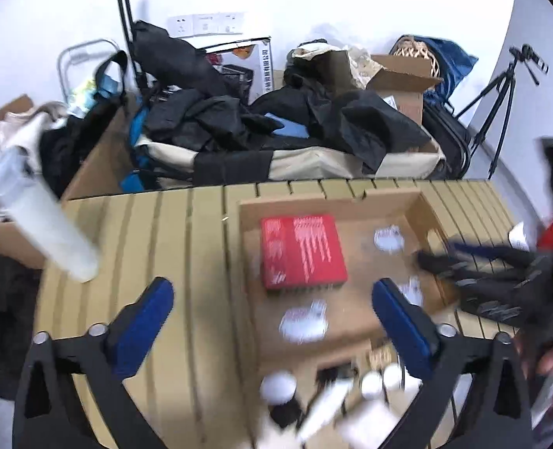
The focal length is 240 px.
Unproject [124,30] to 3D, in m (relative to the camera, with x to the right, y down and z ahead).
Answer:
(-0.363, -0.460, 0.341)

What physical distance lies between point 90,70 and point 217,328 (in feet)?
3.088

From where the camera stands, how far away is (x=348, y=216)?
0.372 metres

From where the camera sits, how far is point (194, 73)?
493mm

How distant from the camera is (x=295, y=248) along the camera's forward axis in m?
0.313

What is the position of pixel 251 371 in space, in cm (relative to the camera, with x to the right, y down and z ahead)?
(-2.9, 18.1, 25.4)

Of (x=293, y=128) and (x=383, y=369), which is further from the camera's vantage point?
(x=293, y=128)

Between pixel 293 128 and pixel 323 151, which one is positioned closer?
pixel 323 151

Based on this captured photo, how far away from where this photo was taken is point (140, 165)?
1.530 feet

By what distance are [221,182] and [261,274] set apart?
237mm

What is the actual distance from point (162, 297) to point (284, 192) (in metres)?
0.339

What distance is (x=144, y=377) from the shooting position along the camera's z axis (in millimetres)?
226

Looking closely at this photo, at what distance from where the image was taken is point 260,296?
1.014 ft

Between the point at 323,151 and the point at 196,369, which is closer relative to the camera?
the point at 196,369

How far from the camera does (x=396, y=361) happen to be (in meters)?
0.265

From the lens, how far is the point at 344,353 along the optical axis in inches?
8.39

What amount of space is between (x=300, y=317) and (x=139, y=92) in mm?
645
